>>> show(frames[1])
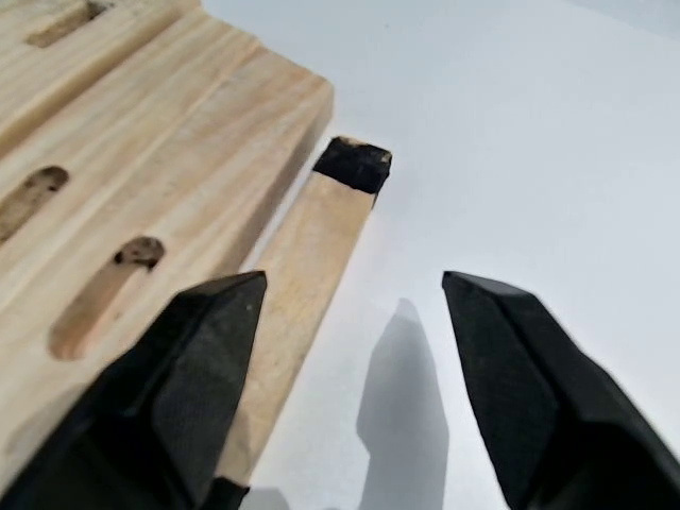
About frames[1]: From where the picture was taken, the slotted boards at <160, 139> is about 12 centimeters away.
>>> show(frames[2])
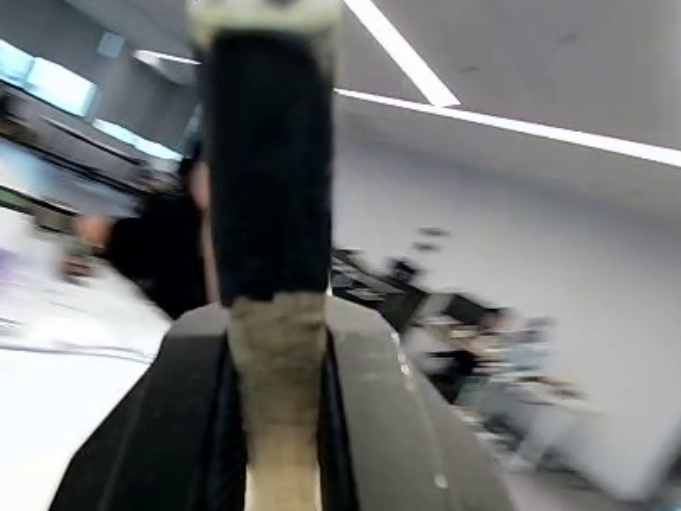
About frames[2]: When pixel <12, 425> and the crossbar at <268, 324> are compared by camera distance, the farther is pixel <12, 425>.
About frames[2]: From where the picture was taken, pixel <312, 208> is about 6 centimeters away.
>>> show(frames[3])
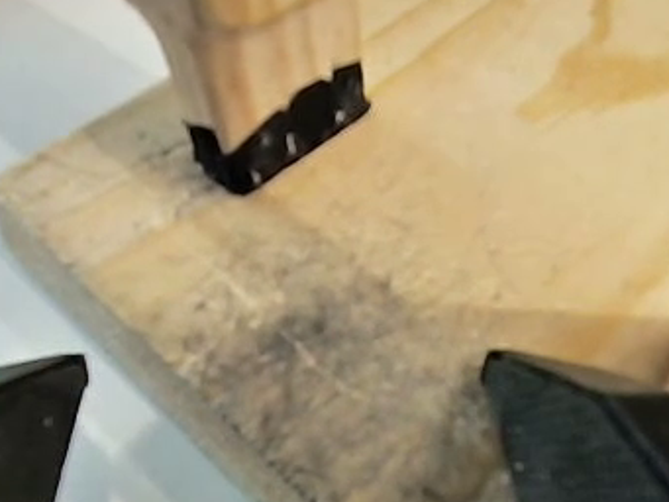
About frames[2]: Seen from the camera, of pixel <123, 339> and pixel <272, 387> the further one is pixel <123, 339>.
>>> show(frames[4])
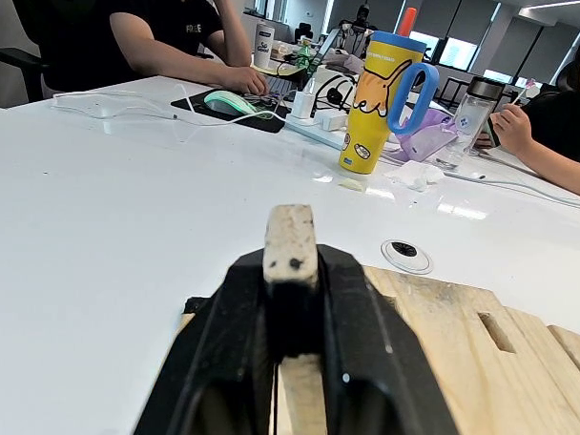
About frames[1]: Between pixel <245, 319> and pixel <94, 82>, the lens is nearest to pixel <245, 319>.
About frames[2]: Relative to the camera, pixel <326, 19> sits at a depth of 5 centimeters.
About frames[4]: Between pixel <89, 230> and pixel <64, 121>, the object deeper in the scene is pixel <64, 121>.
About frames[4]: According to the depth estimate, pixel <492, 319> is 21 centimeters from the camera.
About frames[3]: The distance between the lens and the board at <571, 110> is 16 centimeters.
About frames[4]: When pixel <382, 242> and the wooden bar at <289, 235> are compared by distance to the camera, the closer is the wooden bar at <289, 235>.
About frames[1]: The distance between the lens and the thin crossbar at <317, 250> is 11 centimeters.
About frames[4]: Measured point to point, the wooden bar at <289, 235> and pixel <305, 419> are 5 centimeters apart.
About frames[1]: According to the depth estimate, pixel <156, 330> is 6 centimeters from the camera.
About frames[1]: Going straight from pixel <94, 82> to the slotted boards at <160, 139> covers 4 centimeters.
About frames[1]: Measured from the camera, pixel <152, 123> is 12 centimeters away.
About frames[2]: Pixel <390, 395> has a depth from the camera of 6 centimeters.
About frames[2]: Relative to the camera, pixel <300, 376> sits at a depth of 7 centimeters.
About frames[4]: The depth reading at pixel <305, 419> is 8 centimeters.
